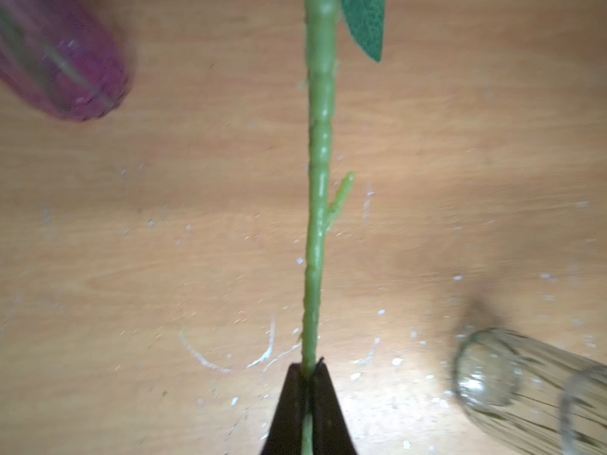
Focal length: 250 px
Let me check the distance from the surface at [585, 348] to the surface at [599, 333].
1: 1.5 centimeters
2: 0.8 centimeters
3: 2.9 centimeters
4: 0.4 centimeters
3
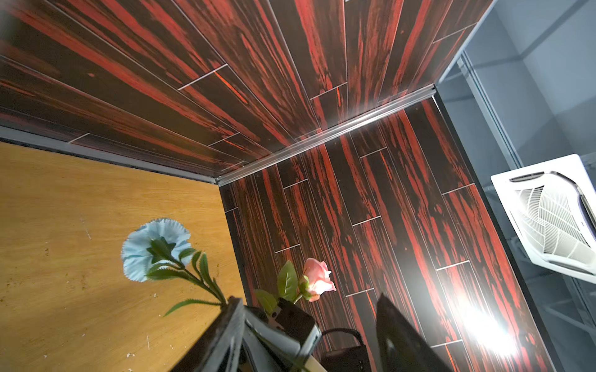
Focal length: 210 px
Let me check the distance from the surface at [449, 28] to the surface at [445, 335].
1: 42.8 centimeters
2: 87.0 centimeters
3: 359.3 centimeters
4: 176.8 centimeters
2
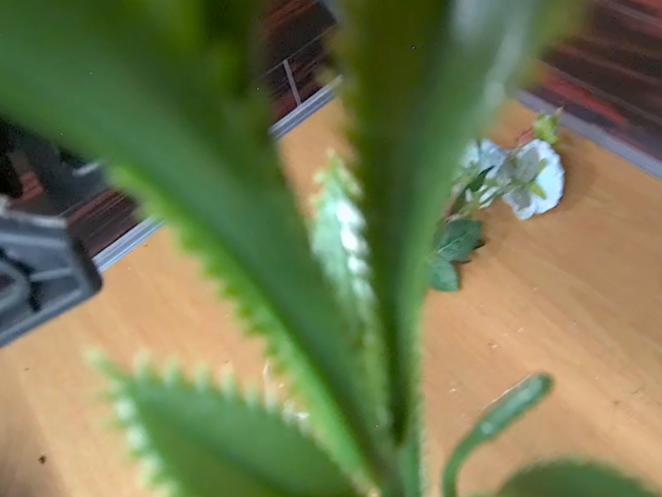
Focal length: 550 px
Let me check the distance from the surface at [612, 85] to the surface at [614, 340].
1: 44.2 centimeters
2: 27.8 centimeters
2
